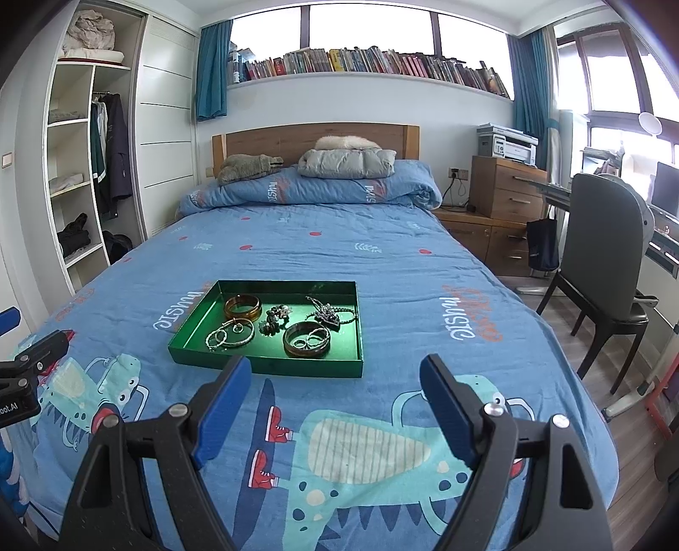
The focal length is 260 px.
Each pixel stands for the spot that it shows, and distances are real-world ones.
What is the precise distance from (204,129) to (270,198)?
3.587ft

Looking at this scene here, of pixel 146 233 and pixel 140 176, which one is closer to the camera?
pixel 140 176

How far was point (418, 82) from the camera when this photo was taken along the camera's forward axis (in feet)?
4.631

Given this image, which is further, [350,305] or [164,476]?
[350,305]

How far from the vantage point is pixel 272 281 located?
0.521 meters

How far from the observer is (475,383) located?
0.313 metres

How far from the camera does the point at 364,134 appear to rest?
1603 millimetres

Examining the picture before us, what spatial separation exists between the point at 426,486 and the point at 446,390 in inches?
8.37

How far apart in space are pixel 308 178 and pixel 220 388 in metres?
1.433

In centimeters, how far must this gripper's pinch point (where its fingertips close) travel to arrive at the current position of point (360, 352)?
22.8

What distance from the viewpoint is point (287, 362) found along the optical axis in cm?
33.2

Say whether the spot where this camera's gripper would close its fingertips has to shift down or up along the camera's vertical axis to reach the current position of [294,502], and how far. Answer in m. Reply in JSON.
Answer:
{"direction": "down", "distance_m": 0.184}

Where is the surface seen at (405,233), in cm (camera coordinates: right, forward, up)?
(26.3, 96.2, 19.8)

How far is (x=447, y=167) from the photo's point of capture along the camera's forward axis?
170.1cm

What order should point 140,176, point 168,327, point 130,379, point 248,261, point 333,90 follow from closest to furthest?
1. point 130,379
2. point 168,327
3. point 248,261
4. point 140,176
5. point 333,90

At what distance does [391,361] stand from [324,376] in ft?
0.332

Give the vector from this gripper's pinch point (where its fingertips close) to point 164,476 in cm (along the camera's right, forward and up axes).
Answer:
(-4.6, -8.7, -1.3)

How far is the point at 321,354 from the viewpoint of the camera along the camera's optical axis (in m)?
0.385

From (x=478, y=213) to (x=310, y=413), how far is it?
1808 mm

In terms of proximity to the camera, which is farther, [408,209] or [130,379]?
[408,209]

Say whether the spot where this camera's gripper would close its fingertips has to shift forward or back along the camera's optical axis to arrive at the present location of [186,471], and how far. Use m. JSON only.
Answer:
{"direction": "back", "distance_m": 0.083}

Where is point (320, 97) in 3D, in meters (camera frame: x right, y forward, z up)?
(-0.115, 1.530, 1.367)

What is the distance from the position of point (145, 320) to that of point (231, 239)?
1.657 feet

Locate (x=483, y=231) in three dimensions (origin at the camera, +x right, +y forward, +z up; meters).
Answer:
(0.988, 1.531, 0.366)

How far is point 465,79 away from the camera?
1337mm

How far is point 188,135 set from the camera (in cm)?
158.9

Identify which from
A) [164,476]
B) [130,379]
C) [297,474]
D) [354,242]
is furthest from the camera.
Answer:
[354,242]
